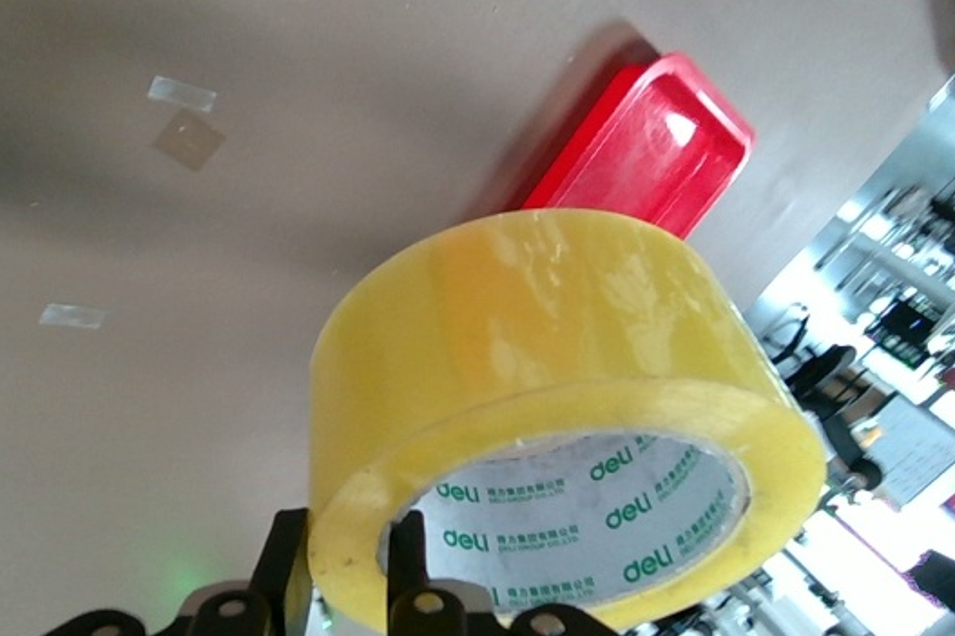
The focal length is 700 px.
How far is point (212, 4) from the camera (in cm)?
29.3
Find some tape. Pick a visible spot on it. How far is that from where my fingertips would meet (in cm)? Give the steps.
Where the fingertips would meet: at (349, 550), depth ≈ 16.4 cm
Tape: at (542, 377), depth ≈ 12.6 cm
Ahead = object depth − fingertip depth = 12.6 − 16.4 = -3.8 cm
Right of the fingertips ≈ 3.7 cm
Down from the fingertips ≈ -4.6 cm
Distance = √(ahead² + right² + down²) = √((-3.8)² + 3.7² + (-4.6)²) = 7.0 cm
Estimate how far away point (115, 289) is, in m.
0.360
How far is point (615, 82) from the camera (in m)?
0.488
